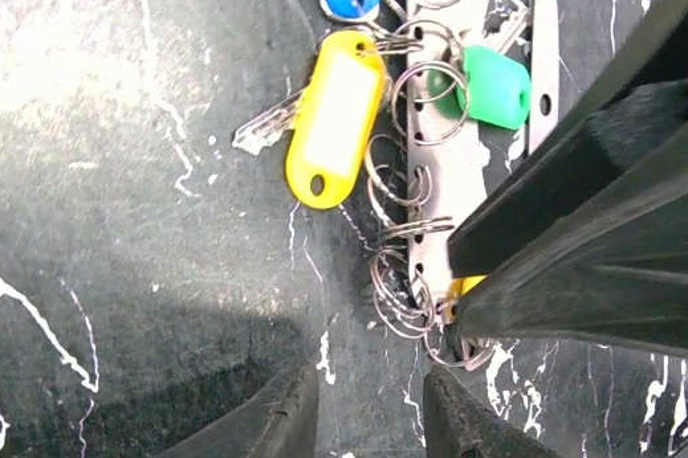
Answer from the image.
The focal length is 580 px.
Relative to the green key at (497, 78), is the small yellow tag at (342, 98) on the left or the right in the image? Left.
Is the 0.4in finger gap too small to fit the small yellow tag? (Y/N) Y.
